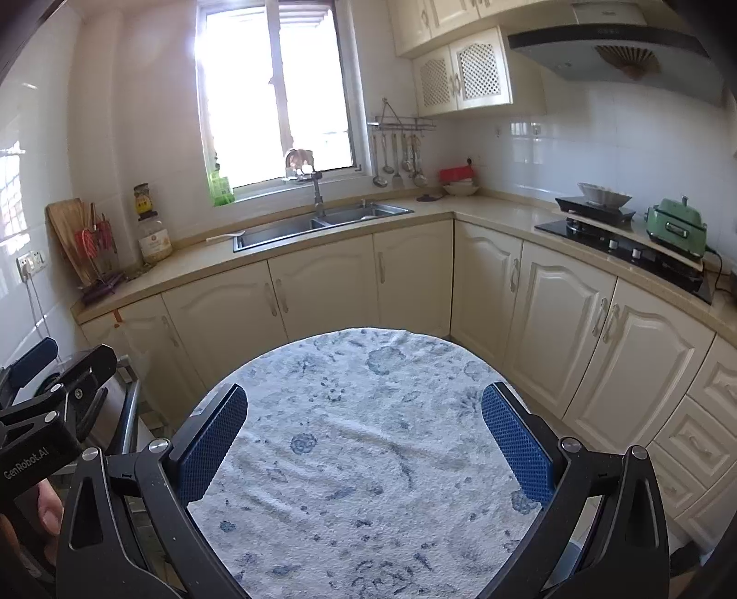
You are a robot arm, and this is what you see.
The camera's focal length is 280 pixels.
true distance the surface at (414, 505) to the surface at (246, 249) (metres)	0.920
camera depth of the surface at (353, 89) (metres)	1.297
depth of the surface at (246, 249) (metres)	0.933
